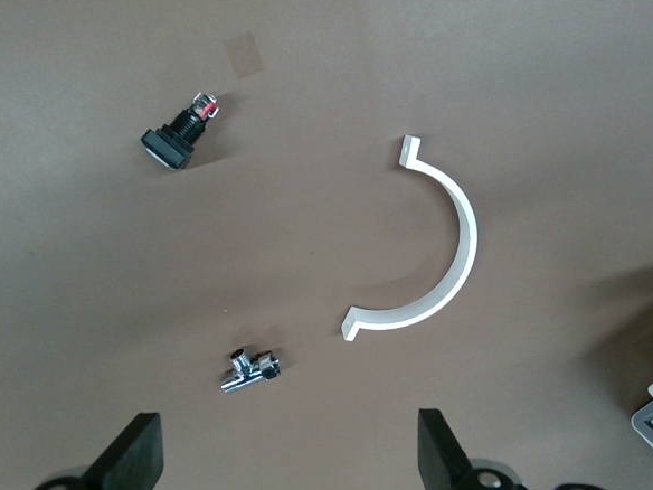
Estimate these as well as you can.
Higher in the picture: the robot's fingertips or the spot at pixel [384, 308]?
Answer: The spot at pixel [384, 308]
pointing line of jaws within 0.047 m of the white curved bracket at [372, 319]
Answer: No
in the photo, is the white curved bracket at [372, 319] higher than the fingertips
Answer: Yes
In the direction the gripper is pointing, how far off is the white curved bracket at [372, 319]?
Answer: 9.8 in
